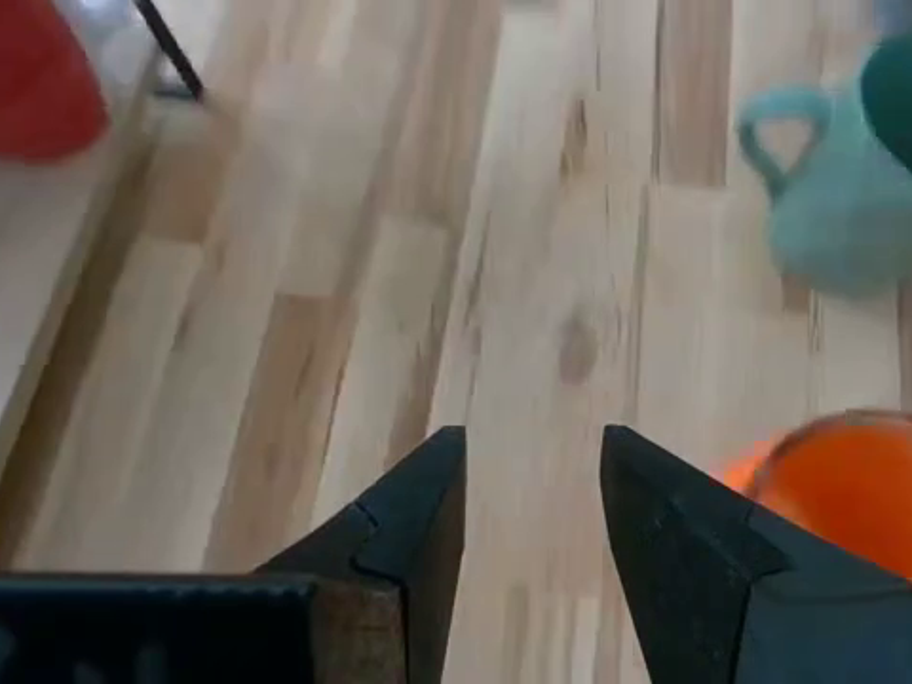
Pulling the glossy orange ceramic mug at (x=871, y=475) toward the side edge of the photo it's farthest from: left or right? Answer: left
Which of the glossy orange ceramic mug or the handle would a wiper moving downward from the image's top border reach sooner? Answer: the handle
